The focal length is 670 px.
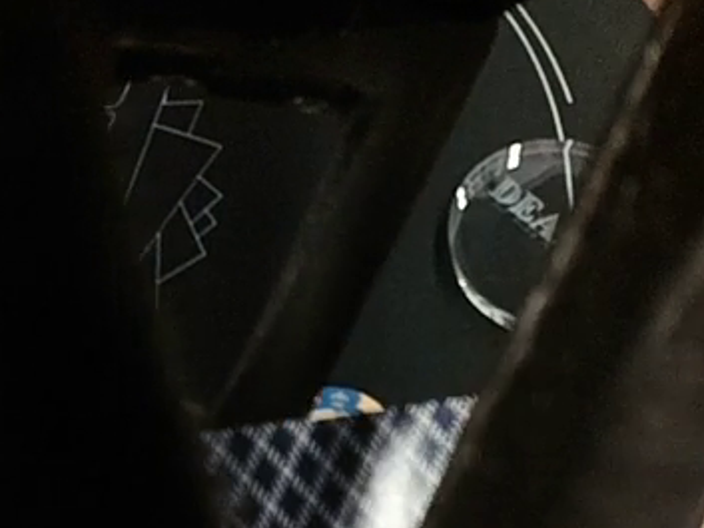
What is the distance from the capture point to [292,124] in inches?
8.91

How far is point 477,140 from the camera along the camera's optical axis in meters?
0.207

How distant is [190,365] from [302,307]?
0.120 metres

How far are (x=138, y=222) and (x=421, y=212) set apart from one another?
9.7 cm

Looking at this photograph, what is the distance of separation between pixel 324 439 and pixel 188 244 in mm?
160

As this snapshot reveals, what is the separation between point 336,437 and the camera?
63 millimetres

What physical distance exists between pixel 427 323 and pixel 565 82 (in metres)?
0.096

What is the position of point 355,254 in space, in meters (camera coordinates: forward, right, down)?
(0.084, 0.001, -0.001)

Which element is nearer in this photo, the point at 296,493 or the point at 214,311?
the point at 296,493

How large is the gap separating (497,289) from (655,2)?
14.0 centimetres

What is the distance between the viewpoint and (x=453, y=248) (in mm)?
186

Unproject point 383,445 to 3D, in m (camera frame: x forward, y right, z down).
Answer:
(0.063, 0.003, 0.017)

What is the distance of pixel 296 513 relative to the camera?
6.2cm

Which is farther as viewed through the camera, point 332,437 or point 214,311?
point 214,311

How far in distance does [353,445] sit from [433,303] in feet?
0.403

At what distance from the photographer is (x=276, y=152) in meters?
0.222

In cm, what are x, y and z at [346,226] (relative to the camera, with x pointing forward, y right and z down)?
(8.4, -0.1, -0.5)

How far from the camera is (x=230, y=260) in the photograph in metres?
0.206

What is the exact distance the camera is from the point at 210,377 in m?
0.189

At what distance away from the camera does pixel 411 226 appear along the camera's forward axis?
0.197 metres
